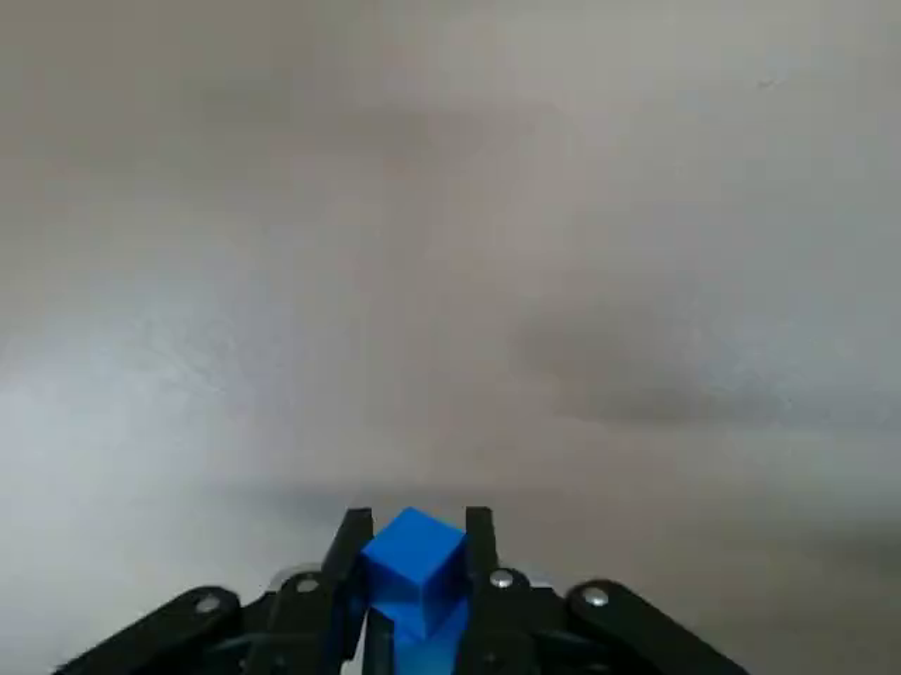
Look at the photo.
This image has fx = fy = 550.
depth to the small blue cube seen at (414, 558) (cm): 12.6
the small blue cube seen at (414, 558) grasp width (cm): 2.6
